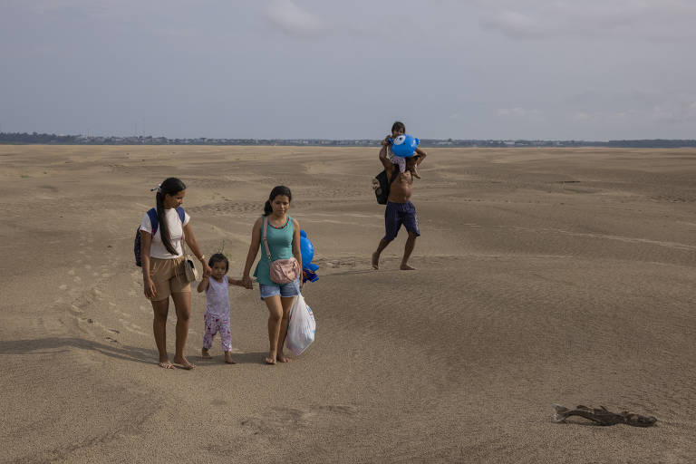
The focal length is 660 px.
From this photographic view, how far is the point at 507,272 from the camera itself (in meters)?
9.02

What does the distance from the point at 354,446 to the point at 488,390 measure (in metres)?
1.48

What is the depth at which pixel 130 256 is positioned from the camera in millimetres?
10734

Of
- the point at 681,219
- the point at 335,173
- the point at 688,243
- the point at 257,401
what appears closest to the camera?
the point at 257,401

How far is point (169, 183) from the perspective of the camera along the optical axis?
4.99 metres

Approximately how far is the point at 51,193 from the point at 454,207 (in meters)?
12.6

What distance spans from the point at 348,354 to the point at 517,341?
1.59 metres

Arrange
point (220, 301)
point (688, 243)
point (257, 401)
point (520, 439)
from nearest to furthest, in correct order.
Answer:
point (520, 439) < point (257, 401) < point (220, 301) < point (688, 243)

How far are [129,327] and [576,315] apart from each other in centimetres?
468

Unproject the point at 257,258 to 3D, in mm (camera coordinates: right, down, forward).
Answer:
(-1695, 503, 12344)

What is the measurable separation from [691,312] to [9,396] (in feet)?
20.8

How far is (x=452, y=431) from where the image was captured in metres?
4.02

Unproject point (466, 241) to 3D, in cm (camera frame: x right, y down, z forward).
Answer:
(237, 19, 1315)

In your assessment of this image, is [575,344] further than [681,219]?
No

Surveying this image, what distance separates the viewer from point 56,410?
432 centimetres

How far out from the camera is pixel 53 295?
25.6 feet

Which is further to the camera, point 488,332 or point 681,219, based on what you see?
point 681,219

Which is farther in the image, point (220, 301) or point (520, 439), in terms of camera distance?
point (220, 301)

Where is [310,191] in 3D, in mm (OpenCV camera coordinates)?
(-1448, -1553, 25281)

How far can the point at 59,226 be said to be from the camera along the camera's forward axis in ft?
42.8

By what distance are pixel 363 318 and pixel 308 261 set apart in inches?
43.0

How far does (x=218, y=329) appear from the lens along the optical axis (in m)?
5.80

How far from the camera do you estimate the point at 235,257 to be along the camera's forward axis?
1123 cm
